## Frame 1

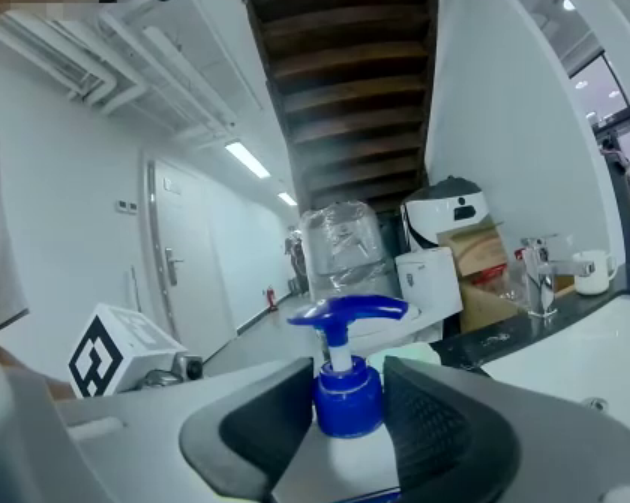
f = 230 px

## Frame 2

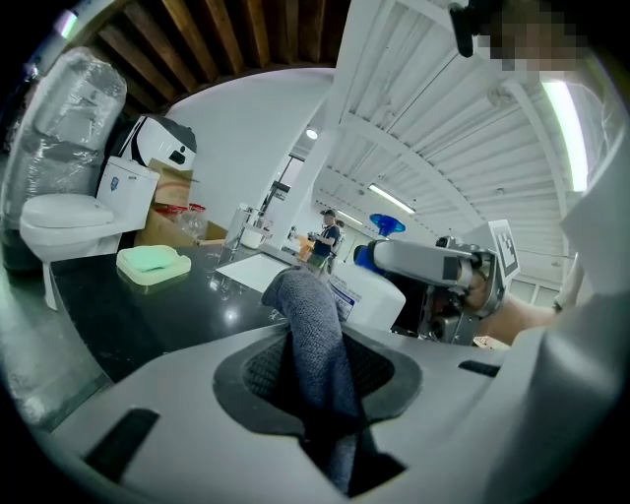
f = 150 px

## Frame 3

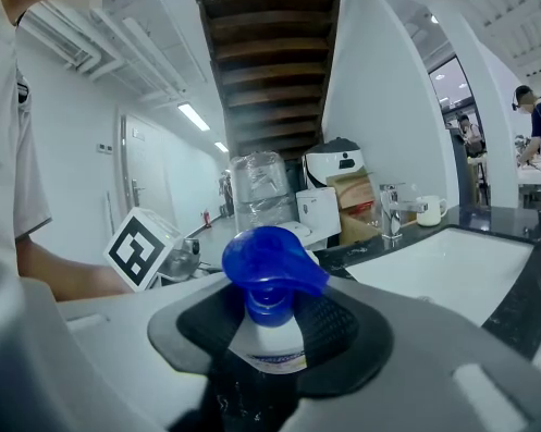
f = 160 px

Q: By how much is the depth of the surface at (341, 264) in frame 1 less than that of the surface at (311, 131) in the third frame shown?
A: 70 cm
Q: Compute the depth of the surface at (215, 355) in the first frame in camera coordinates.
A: 224 cm
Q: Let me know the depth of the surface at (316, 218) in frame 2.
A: 453 cm
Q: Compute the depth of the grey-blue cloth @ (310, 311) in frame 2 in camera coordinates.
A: 9 cm
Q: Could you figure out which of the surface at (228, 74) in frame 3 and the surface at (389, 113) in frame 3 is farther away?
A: the surface at (228, 74) in frame 3
